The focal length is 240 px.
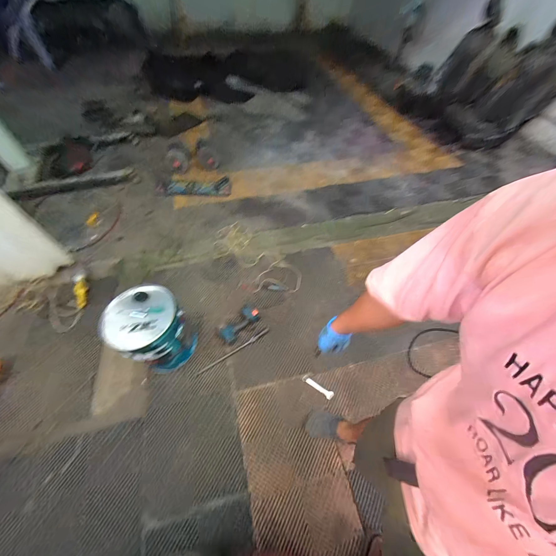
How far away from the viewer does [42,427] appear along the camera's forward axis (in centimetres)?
108.4

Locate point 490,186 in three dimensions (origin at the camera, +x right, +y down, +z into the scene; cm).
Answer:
(187.0, -80.9, 211.6)

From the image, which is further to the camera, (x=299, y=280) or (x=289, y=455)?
(x=299, y=280)

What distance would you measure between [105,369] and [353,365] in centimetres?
129.9

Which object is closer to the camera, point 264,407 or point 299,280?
point 264,407

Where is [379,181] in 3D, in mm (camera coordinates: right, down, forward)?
(905, -858, 2135)

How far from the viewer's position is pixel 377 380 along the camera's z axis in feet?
4.074

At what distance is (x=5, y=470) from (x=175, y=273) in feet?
3.637

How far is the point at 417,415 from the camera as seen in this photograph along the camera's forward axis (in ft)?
1.219

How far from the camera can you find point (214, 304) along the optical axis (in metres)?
1.497

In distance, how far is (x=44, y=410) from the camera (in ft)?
3.711

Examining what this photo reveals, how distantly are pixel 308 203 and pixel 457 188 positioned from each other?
1349 mm

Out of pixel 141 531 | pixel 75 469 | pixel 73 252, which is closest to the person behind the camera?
pixel 141 531

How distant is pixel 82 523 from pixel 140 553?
27.8 centimetres

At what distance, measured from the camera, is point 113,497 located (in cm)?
99.8

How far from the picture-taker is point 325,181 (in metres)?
2.337

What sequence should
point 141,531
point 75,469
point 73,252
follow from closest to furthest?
point 141,531
point 75,469
point 73,252

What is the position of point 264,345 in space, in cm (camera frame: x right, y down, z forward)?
(-7.5, 37.7, 134.4)

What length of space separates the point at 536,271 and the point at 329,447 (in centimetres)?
119.1

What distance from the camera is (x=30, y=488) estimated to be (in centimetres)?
97.5

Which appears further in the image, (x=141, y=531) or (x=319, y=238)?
(x=319, y=238)

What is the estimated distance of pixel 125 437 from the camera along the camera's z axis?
3.655 feet

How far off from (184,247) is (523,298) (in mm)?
1882
